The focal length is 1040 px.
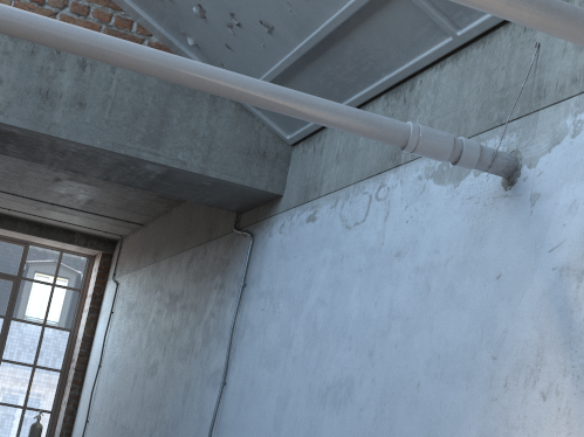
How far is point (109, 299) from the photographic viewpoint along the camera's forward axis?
14.1 m

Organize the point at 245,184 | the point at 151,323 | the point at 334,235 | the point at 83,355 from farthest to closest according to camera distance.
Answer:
the point at 83,355 → the point at 151,323 → the point at 245,184 → the point at 334,235

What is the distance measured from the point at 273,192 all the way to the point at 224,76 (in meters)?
3.39

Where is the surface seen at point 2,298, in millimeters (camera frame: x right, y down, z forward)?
(-4146, 1154, 15134)

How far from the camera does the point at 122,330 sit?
12.3 metres

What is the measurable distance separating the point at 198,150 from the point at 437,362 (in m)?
3.11

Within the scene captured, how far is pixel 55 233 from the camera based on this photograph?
47.9 feet

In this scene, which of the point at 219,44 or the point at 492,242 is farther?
the point at 219,44

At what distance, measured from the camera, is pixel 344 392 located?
5025 mm

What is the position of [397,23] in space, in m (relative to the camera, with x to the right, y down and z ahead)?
(0.50, -0.92, 4.87)

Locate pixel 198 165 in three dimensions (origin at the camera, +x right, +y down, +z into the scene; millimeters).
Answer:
(-607, -346, 6800)

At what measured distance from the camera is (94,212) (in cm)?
1256

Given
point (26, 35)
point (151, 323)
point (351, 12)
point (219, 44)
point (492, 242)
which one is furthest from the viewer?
point (151, 323)

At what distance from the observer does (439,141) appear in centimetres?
377

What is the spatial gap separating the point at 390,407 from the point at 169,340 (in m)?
5.25

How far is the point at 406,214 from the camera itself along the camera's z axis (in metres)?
4.81

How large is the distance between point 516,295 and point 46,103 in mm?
3841

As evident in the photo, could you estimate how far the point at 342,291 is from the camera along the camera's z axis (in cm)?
540

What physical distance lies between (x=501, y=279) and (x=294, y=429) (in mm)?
2163

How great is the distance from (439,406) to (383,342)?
73 centimetres

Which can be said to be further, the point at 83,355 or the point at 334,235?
the point at 83,355

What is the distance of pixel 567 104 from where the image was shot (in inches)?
143
